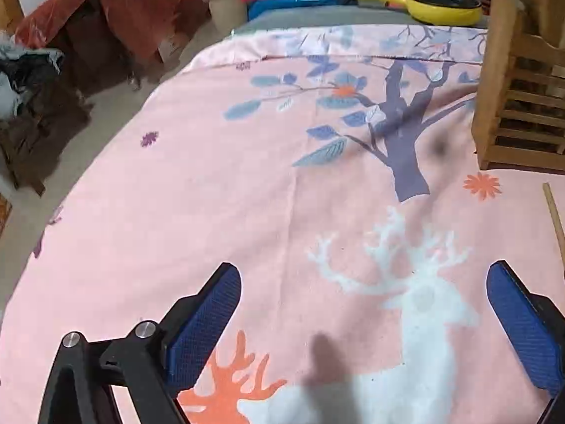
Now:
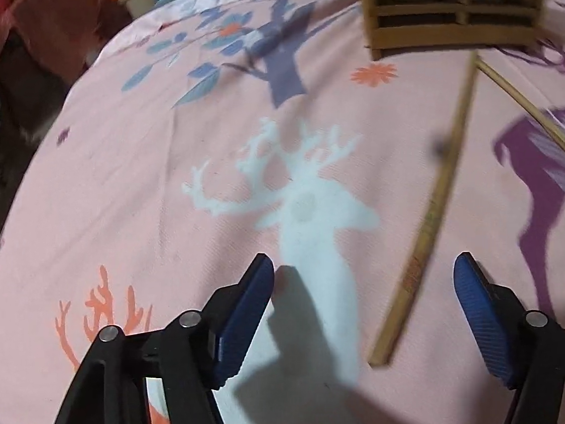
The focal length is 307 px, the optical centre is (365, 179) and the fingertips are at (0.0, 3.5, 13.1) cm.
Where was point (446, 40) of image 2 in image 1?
[543, 164]
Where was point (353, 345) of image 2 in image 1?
[448, 411]
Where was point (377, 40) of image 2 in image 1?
[490, 154]
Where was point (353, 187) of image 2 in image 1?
[463, 290]
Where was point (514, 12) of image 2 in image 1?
out of view
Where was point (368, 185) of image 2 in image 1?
[474, 291]
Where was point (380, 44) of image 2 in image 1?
[491, 158]
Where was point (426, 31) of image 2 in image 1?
[530, 154]
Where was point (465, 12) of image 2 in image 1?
out of view
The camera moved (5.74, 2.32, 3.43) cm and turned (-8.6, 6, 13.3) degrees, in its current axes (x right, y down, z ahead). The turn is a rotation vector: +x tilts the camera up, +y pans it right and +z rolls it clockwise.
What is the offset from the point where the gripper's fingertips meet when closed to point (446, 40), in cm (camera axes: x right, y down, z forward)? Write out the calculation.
Same point in image 1: (543, 164)
Lens distortion: too large to triangulate
Estimated depth ~ 20.6 cm
Right of the camera ~ 6.1 cm
Down from the camera ~ -10.4 cm
From the fingertips = (right, down, depth) - fingertips = (6.1, -10.4, 20.6) - (0.0, 3.5, 13.1) = (6.1, -13.9, 7.5) cm
If I closed now, would that point be between the fingertips? no
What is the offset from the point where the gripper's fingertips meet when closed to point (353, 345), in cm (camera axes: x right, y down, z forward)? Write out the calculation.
Same point in image 1: (448, 411)
Lens distortion: too large to triangulate
Estimated depth ~ 10.6 cm
Right of the camera ~ -0.5 cm
Down from the camera ~ 6.4 cm
From the fingertips = (right, down, depth) - fingertips = (-0.5, 6.4, 10.6) - (0.0, 3.5, 13.1) = (-0.5, 2.9, -2.5) cm
If I closed now, would that point be between the fingertips? no
